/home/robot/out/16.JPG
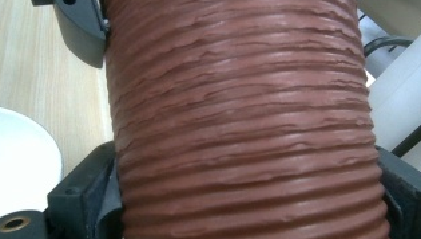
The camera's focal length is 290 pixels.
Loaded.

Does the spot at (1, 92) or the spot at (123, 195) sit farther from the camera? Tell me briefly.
That would be the spot at (1, 92).

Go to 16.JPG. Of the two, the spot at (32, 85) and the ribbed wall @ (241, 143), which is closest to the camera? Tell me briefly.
The ribbed wall @ (241, 143), I think.

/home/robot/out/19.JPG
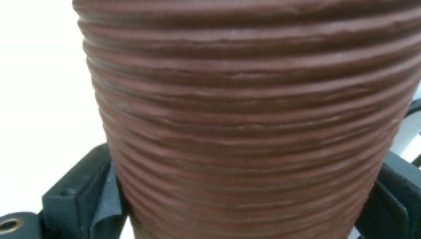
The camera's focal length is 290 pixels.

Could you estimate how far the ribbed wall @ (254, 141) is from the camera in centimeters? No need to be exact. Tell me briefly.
5 centimetres or so.

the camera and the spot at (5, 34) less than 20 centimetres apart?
no

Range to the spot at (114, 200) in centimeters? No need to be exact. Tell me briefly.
The spot at (114, 200) sits about 7 centimetres away.

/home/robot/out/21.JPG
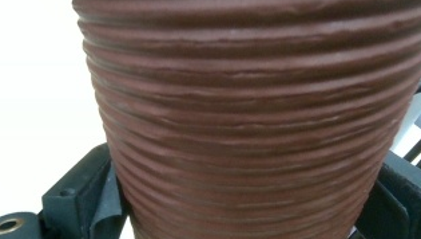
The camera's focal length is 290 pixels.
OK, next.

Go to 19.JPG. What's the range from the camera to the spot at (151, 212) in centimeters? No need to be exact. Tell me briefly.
Roughly 6 centimetres from the viewpoint.

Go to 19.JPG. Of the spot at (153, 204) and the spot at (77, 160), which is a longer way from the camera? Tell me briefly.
The spot at (77, 160) is further away.

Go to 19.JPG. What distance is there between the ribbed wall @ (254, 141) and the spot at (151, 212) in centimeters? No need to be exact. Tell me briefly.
3 centimetres or so.

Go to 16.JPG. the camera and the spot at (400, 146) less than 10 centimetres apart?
no

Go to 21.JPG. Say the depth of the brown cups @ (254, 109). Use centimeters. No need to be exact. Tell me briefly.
4 centimetres or so.

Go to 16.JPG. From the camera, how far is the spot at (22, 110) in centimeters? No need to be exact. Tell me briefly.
Roughly 24 centimetres from the viewpoint.

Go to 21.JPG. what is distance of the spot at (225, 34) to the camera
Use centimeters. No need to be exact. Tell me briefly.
4 centimetres.

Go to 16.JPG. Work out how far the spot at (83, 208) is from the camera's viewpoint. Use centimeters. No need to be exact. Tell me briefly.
Depth: 6 centimetres.

